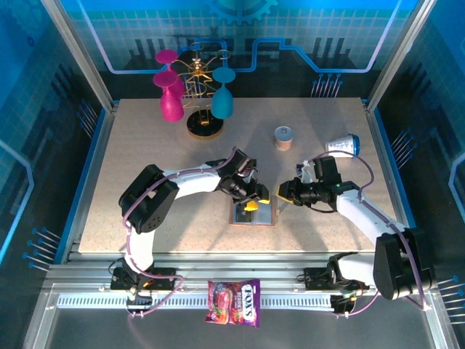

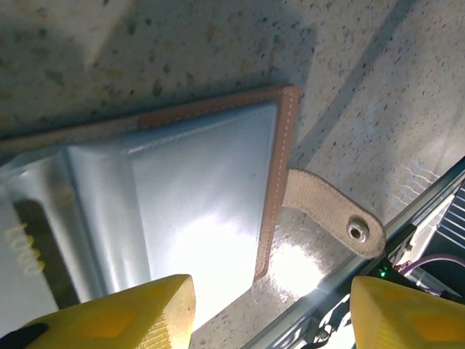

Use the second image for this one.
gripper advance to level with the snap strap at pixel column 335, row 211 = 0.05 m
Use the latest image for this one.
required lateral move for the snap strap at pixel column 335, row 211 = right
